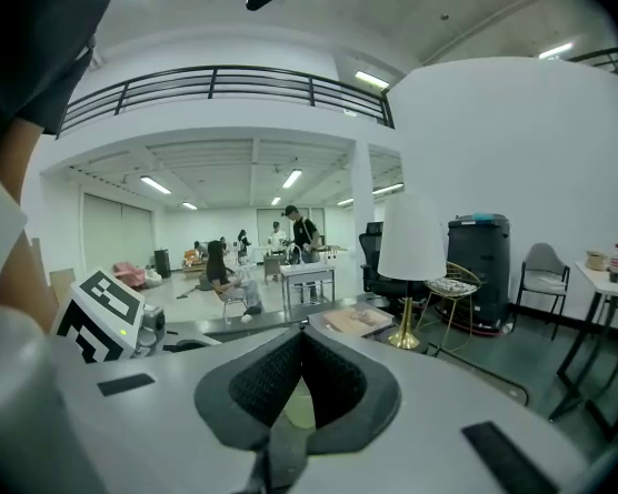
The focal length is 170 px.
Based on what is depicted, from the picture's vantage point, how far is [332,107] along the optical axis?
230.7 cm

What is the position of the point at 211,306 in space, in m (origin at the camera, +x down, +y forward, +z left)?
(1.076, 2.632, 1.720)

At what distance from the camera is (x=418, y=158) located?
224.6 cm

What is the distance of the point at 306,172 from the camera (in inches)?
157.80

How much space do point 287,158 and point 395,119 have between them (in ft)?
7.259

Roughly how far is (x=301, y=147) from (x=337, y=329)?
3.049 m

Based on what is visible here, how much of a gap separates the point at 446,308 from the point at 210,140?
12.363 ft

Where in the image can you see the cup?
[298, 406]

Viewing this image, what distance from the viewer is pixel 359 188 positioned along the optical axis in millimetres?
2371

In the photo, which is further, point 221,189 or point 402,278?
point 221,189

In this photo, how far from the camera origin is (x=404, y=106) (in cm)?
222.0

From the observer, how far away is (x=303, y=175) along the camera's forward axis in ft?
13.941

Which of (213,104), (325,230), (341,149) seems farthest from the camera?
(325,230)

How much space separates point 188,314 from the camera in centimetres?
228.6

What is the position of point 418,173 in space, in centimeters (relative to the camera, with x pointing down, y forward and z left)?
(-115.7, 229.8, -174.7)

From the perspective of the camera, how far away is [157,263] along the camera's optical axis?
457.8 cm

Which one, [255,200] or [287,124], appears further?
[255,200]

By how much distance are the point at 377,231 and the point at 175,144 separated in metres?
3.295
